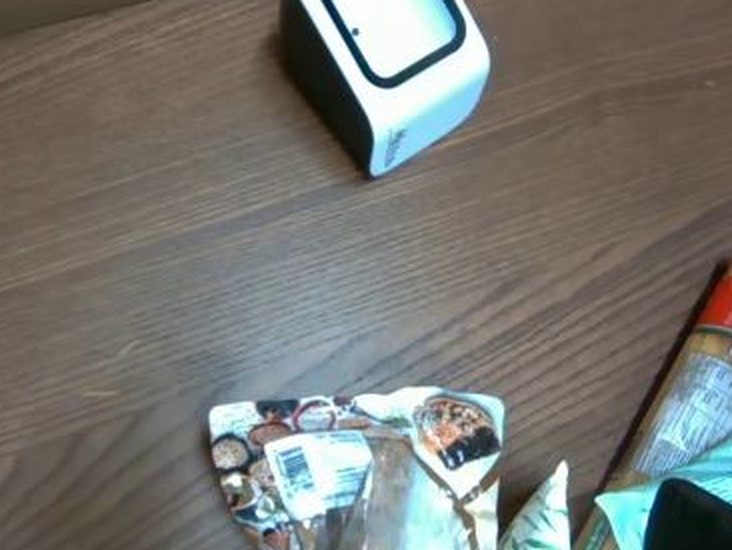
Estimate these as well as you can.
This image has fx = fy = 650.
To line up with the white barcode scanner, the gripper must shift right.
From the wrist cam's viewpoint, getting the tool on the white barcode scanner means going up.
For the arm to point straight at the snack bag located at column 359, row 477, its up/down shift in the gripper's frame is 0.148 m down.
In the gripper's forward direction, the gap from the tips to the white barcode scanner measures 0.305 m.
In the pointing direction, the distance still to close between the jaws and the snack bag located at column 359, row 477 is 0.170 m.
